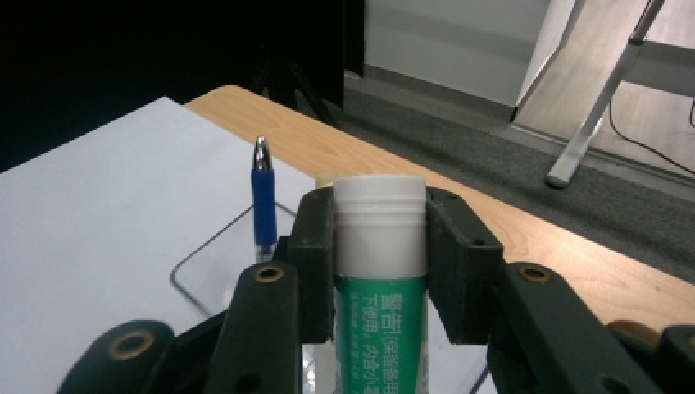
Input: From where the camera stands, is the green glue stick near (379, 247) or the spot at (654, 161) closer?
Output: the green glue stick near (379, 247)
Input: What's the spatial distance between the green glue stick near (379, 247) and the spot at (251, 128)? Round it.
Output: about 39 cm
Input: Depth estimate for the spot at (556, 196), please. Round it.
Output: about 124 cm
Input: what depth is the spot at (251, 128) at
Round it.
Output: about 45 cm
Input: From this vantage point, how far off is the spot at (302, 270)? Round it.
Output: about 7 cm
